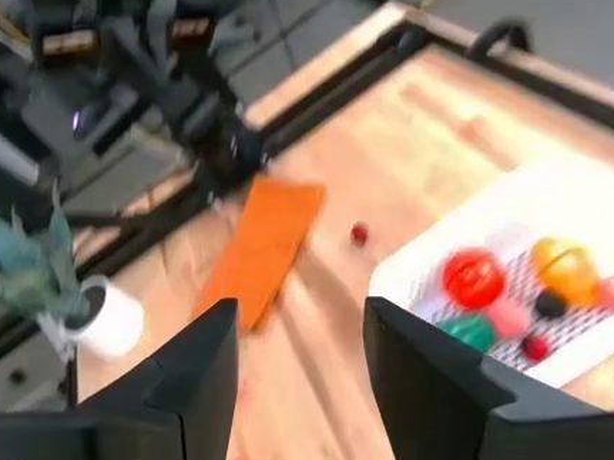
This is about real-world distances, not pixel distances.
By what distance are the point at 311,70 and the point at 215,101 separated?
0.813ft

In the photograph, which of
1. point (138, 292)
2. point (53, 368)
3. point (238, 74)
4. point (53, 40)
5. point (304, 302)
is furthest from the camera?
point (238, 74)

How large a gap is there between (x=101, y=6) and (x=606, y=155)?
523mm

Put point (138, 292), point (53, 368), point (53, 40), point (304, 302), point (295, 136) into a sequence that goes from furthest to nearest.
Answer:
point (53, 368)
point (295, 136)
point (138, 292)
point (304, 302)
point (53, 40)

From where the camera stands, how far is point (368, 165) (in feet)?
2.11

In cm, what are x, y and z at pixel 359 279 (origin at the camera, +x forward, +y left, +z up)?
(53.6, -5.9, -5.7)

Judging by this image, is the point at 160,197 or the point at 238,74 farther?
the point at 238,74

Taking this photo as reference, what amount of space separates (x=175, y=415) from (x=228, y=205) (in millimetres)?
685

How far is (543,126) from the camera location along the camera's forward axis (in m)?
0.55

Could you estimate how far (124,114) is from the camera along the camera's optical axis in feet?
3.38

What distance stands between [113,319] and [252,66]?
2.60m

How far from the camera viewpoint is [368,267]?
54.2 cm

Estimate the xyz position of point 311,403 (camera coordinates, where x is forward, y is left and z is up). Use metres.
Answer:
(0.471, -0.003, -0.178)

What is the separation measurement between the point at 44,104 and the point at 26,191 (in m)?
2.26

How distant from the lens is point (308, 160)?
0.71 meters

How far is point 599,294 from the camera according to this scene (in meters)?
0.41

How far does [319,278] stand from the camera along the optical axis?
0.56m

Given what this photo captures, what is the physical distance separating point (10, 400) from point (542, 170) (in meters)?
2.31

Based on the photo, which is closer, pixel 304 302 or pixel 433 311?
pixel 433 311

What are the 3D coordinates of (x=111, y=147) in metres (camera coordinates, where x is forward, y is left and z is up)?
(1.041, 0.455, 0.192)

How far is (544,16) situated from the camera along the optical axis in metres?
2.01

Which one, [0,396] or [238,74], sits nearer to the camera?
[0,396]

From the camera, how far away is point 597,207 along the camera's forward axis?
395mm
